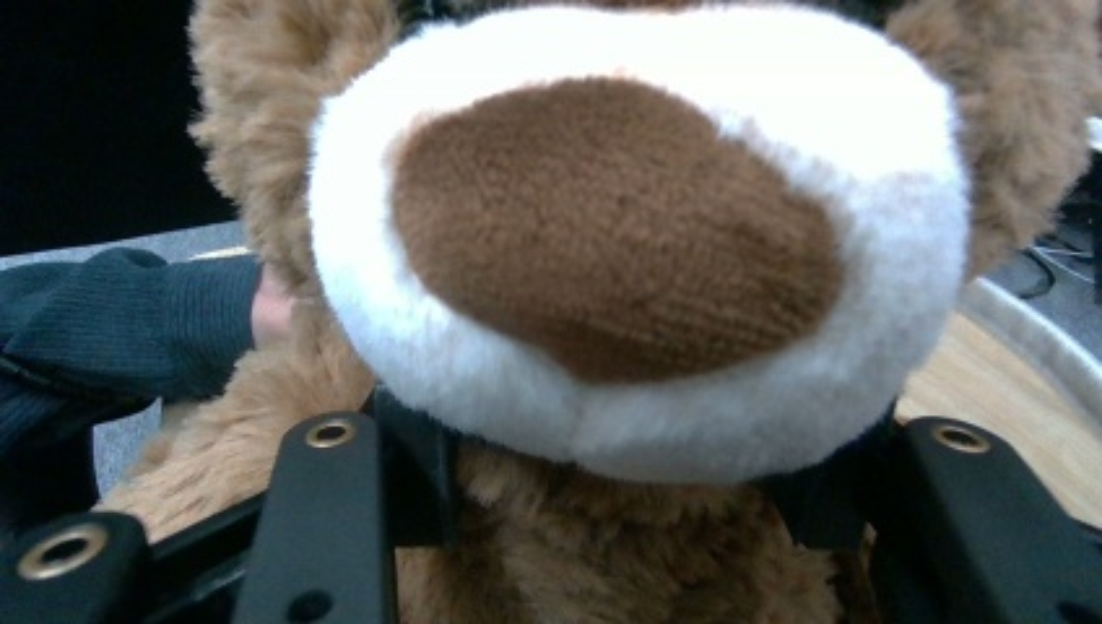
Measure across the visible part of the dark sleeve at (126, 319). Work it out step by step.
Real size ≈ 7.5 cm
Opposite edges: (121, 390), (131, 250)
Apparent size = √((131 - 121)² + (390 - 250)²) = 140 px
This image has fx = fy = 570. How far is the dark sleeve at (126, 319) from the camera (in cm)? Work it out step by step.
Depth = focal length × real size / apparent size = 570 × 7.5 / 140 = 30.5 cm
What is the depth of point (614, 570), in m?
0.082
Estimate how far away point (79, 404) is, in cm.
30.5
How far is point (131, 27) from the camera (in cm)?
100.4
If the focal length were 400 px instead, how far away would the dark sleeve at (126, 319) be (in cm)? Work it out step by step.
Depth = focal length × real size / apparent size = 400 × 7.5 / 140 = 21.4 cm
